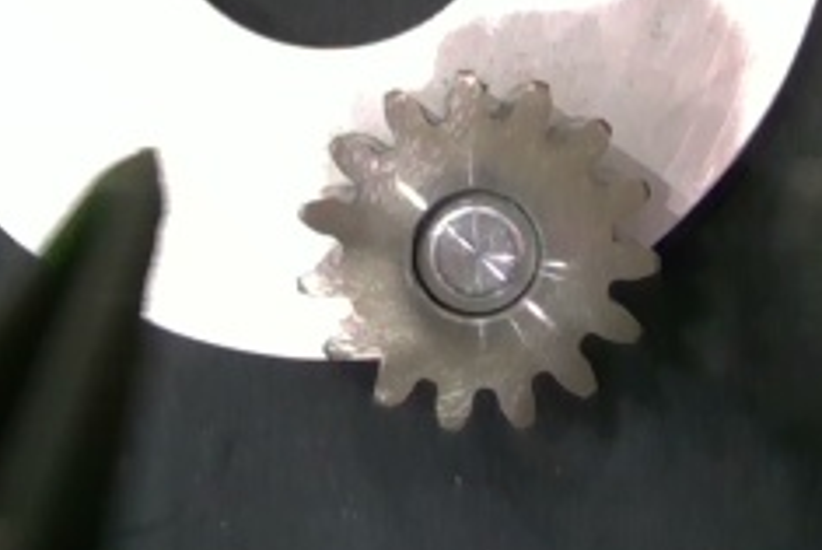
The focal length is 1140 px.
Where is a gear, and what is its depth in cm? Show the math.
Position in the image: (477, 211)
Endpoints: (471, 74), (486, 389)
Span in the image = sqrt((486 - 471)^2 + (389 - 74)^2) = 315 px
Real span ≈ 3.4 cm
Depth = focal length * real span / span in the image = 1140 * 3.4 / 315 = 12.3 cm
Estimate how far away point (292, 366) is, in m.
0.166
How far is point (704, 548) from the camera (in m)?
0.167
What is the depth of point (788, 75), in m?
0.160
